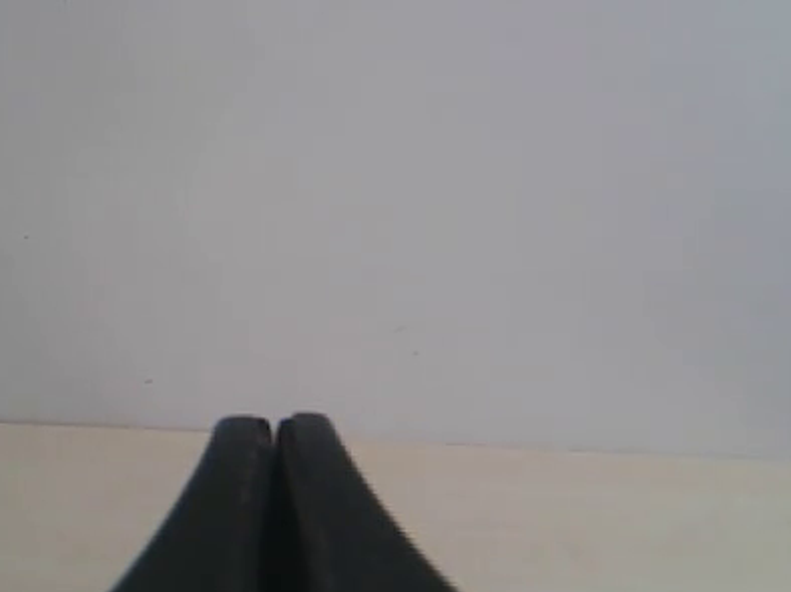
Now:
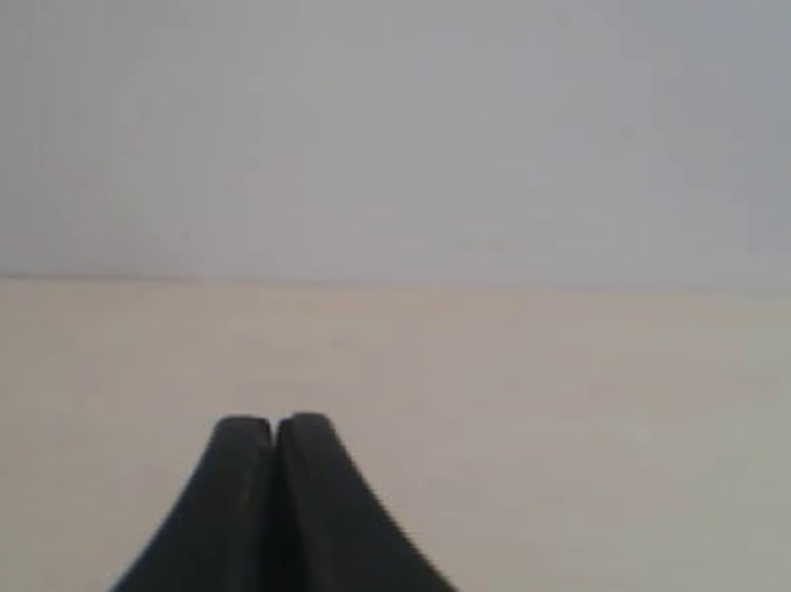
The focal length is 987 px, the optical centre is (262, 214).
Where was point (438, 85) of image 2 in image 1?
[387, 250]
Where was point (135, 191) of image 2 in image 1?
[98, 340]
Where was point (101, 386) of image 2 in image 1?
[57, 539]
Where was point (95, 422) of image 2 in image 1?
[50, 577]
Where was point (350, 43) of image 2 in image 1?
[306, 209]
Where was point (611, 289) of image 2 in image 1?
[549, 446]
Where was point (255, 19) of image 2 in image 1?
[219, 184]
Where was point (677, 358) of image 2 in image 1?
[610, 518]
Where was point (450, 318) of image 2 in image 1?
[397, 472]
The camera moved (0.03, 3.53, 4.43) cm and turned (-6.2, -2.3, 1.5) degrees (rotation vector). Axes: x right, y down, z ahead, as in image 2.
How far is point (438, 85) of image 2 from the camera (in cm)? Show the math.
Match in image 1: (387, 250)
Lens distortion: small
With the camera's turn undone = (387, 250) rotated by (6.2, 2.3, -1.5) degrees = (427, 139)
Shift in y = 139 - 85 = 54 px
Pixels from centre = 139 - 214 = -75 px
Depth = (focal length × move down - pixels from centre × move ahead) / shift = (987 × 3.53 - (-75) × 4.43) / 54 = (3484.11 - (-332.25)) / 54 = 3816.36 / 54 = 70.7 cm
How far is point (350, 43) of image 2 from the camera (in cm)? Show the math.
Match in image 1: (306, 209)
Lens distortion: small
With the camera's turn undone = (306, 209) rotated by (6.2, 2.3, -1.5) degrees = (345, 100)
Shift in y = 100 - 43 = 57 px
Pixels from centre = 100 - 214 = -114 px
Depth = (focal length × move down - pixels from centre × move ahead) / shift = (987 × 3.53 - (-114) × 4.43) / 57 = (3484.11 - (-505.02)) / 57 = 3989.13 / 57 = 70.0 cm
